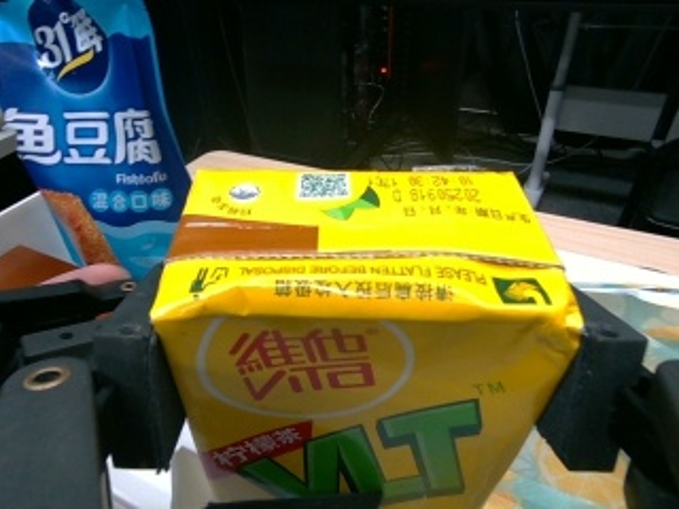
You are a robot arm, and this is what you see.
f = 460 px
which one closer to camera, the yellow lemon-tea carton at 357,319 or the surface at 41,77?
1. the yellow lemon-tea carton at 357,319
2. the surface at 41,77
1
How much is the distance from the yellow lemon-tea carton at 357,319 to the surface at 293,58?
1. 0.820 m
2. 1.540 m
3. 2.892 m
2
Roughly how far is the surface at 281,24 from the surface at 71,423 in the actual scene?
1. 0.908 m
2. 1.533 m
2
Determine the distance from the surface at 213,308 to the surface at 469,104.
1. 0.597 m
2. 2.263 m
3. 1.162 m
2
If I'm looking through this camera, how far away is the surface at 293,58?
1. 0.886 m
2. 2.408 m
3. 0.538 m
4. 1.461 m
4
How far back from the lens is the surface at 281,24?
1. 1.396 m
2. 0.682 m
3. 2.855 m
1
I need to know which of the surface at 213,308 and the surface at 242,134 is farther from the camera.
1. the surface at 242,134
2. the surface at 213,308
1
